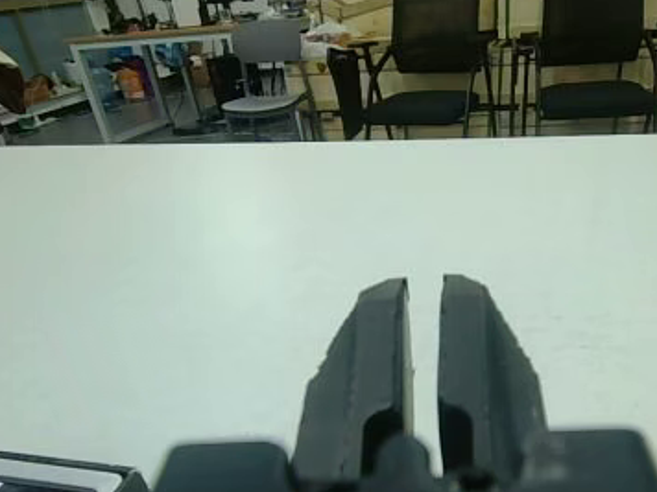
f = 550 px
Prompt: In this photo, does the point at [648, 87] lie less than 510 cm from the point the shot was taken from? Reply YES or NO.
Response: YES

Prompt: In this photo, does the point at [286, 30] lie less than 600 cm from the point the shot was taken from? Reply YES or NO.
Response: YES

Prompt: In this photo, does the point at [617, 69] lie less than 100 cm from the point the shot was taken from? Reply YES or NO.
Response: NO

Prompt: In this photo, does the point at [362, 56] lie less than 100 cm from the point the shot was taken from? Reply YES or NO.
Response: NO

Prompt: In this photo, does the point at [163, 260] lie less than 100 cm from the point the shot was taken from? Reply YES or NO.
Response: YES

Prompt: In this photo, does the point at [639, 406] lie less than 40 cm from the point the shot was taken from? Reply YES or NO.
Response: YES

